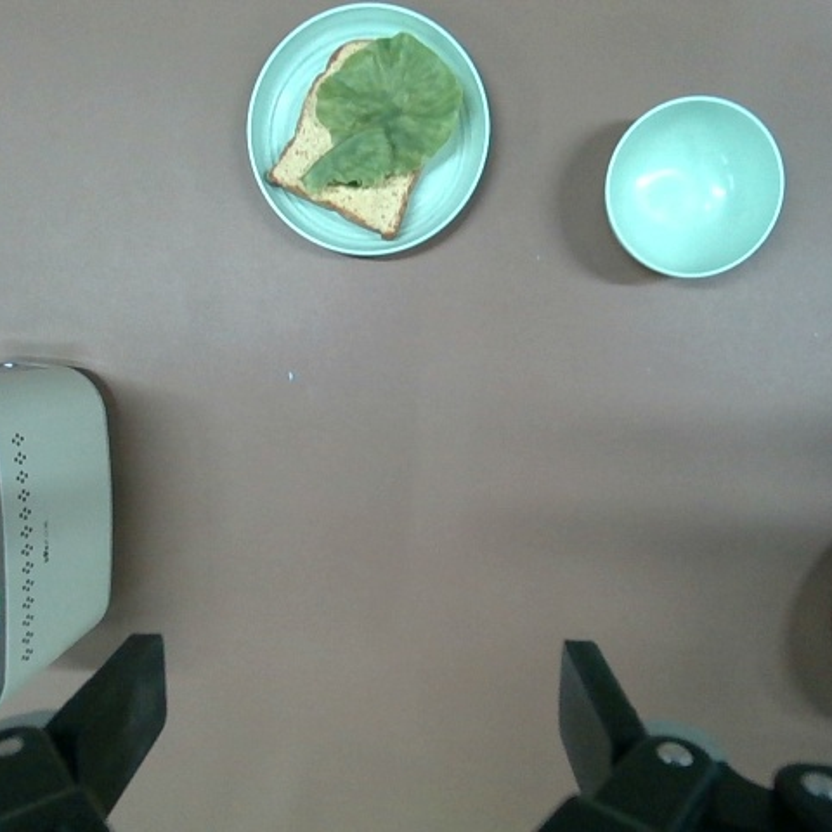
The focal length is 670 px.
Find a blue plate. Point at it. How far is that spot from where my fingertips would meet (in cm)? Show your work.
Where the fingertips would meet: at (363, 677), depth: about 16.4 cm
Blue plate: at (453, 174), depth: about 55.7 cm
Forward = object depth - fingertip depth = 55.7 - 16.4 = 39.3 cm
Right of the fingertips: about 5.0 cm
Down from the fingertips: about -26.9 cm
Straight-line distance = sqrt(forward^2 + right^2 + down^2) = sqrt(39.3^2 + 5.0^2 + (-26.9)^2) = 47.9 cm
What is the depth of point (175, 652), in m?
0.631
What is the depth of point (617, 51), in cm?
54.9
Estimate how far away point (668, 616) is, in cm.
60.3
